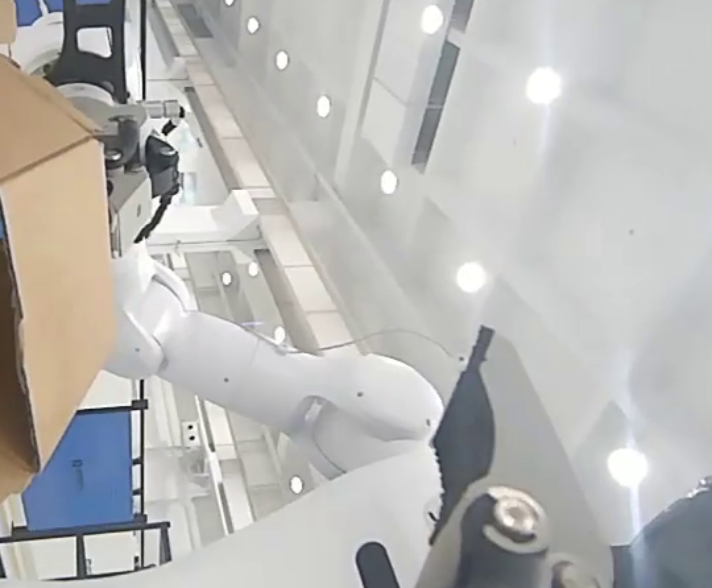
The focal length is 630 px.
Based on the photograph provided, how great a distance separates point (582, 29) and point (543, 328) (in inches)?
88.51

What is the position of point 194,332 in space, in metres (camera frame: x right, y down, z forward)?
(-0.164, 0.041, 0.648)

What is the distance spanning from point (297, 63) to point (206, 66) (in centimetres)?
168.1

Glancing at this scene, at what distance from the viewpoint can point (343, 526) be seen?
495mm

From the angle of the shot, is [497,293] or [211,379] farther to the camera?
[497,293]

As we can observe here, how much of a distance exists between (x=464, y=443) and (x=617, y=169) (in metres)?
5.41

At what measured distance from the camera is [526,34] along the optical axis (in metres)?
5.51

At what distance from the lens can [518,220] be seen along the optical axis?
5703 mm

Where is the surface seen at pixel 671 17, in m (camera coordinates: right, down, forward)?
(2.020, -1.803, 4.782)

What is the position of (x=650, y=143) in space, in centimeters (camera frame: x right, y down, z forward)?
(195.1, -102.3, 497.2)

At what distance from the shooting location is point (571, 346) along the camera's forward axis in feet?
17.89

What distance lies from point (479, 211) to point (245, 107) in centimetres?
350.1

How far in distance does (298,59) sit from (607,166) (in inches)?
144.84

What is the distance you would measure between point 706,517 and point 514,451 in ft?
1.76

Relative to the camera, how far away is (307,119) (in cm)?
739.3

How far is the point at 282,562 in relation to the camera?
0.48 metres

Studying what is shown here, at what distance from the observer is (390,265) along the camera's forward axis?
6601 mm

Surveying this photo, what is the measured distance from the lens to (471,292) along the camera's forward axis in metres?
6.04

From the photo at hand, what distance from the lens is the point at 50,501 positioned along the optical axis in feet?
13.54
